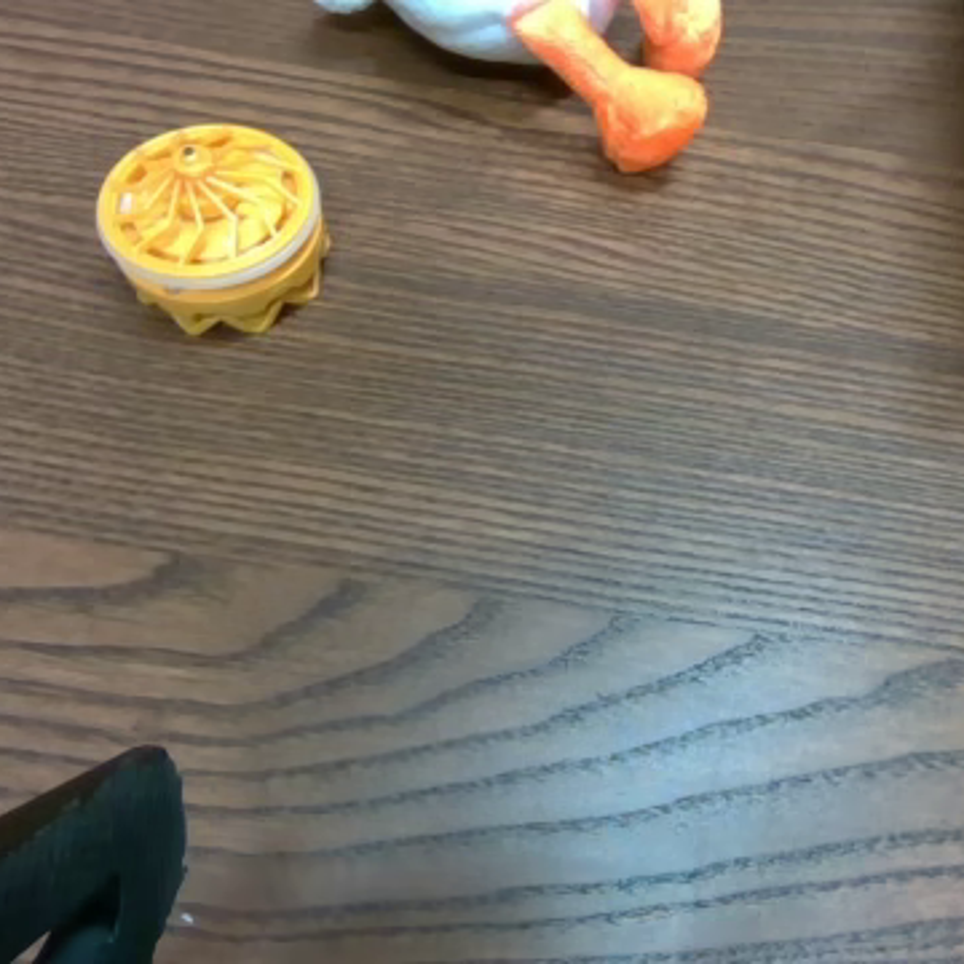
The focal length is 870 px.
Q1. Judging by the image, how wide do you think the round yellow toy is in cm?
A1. 5.0

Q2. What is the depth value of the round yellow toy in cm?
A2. 20.2

